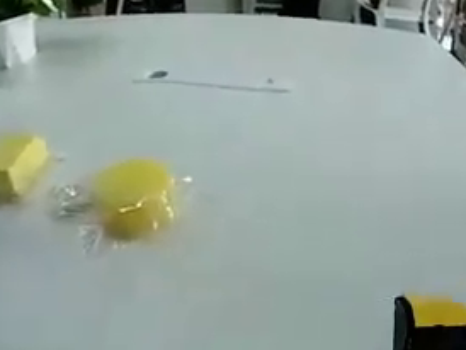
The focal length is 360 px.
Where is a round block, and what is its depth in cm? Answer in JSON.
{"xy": [133, 197], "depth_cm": 31.7}
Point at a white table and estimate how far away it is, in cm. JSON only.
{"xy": [351, 204], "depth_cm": 33.2}
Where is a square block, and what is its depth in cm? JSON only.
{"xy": [9, 167], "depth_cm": 36.5}
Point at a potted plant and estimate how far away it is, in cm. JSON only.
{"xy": [2, 0], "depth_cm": 72.5}
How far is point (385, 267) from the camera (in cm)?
26.0
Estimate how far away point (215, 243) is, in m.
0.309
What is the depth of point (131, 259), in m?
0.301
